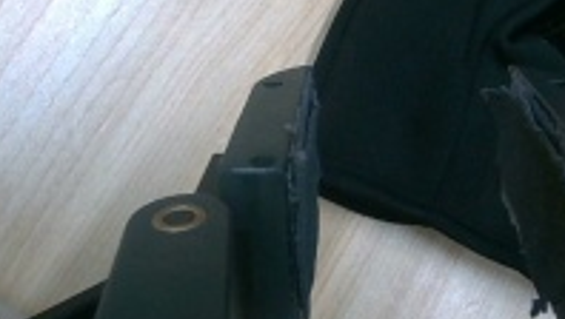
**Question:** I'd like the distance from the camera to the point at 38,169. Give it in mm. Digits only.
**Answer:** 161

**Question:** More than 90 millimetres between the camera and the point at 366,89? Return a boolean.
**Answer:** true

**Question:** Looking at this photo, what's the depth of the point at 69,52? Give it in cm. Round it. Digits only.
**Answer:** 17

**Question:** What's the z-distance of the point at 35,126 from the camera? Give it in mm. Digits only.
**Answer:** 163

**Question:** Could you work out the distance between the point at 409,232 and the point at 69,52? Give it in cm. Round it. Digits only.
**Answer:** 10

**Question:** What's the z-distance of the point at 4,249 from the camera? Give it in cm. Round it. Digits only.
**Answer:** 16

